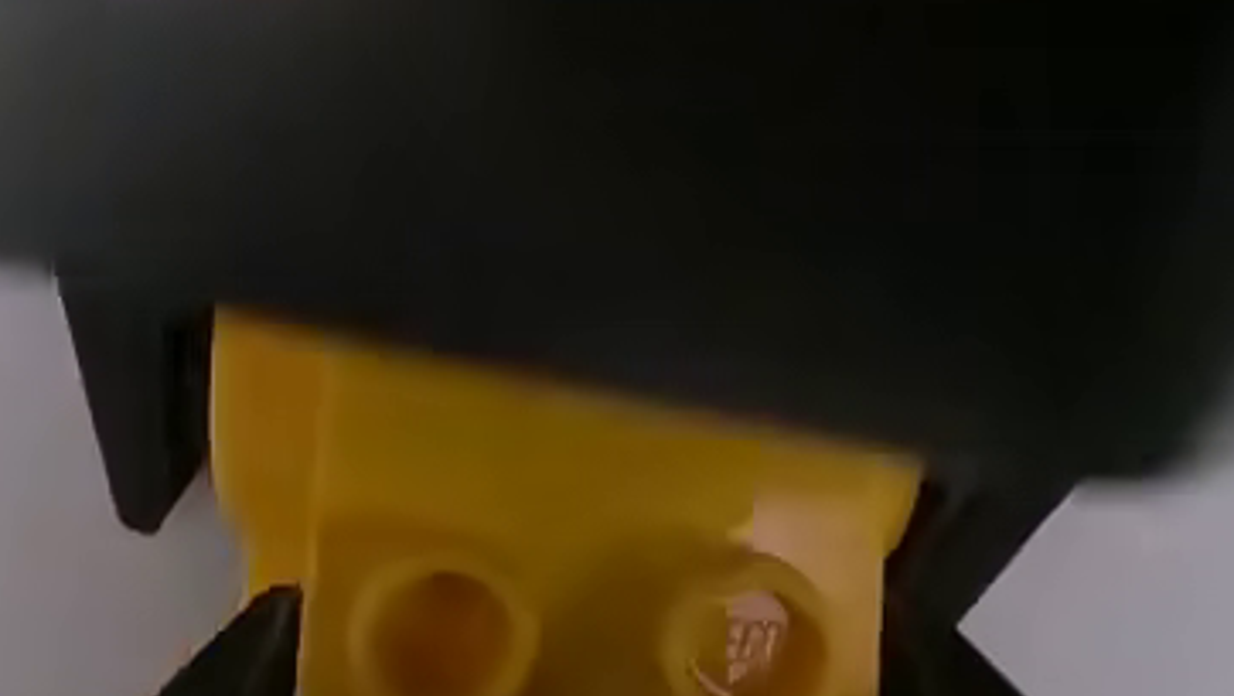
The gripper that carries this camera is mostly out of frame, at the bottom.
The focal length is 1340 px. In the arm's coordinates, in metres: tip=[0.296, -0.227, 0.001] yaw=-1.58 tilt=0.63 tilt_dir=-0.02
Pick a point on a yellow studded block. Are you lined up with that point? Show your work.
Yellow studded block: at (594, 544)
Spot straight below the gripper: (578, 663)
Error right in the picture ≈ 0.001 m
Error up in the picture ≈ 0.009 m
Picture right, in the arm's axes = (cos(yaw), sin(yaw)) = (cos(-1.58), sin(-1.58)) = (-0.009, -1.000)
Picture up, in the arm's axes = (-sin(yaw), cos(yaw)) = (1.000, -0.009)
Move = error right · picture right + error up · picture up = 0.001 · (-0.009, -1.000) + 0.009 · (1.000, -0.009) = (0.009, -0.001) m
Goal = tip + move = (0.296, -0.227) + (0.009, -0.001) = (0.305, -0.228) m
Length of the move = √(0.009² + (-0.001)²) = 0.009 m
Lined up (within 0.02 m)? 0.009 < 0.02, so yes
